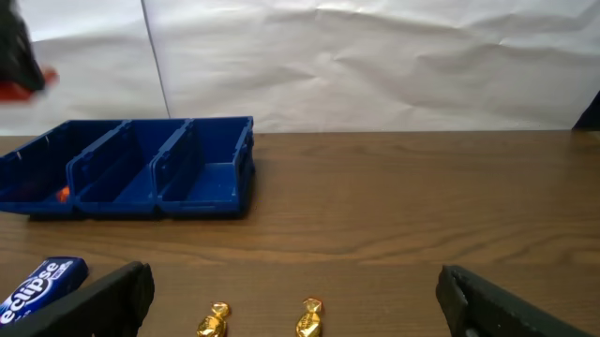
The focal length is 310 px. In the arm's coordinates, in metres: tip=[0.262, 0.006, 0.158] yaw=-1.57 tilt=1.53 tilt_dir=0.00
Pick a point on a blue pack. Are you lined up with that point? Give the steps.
Blue pack: pixel (38, 286)
Spot straight below the gripper: below the image
Offset right in the image ≈ -0.239 m
Offset up in the image ≈ 0.109 m
Image right, in the arm's axes = (cos(yaw), sin(yaw)) = (cos(-1.57), sin(-1.57)) = (0.001, -1.000)
Image up, in the arm's axes = (-sin(yaw), cos(yaw)) = (1.000, 0.001)
Move = offset right * image right + offset up * image up = -0.239 * (0.001, -1.000) + 0.109 * (1.000, 0.001) = (0.109, 0.239) m
Goal = tip + move = (0.262, 0.006) + (0.109, 0.239) = (0.371, 0.245) m
Length of the move = sqrt(0.109^2 + 0.239^2) = 0.263 m
Lined up (within 0.02 m)? 0.263 >= 0.02, so no
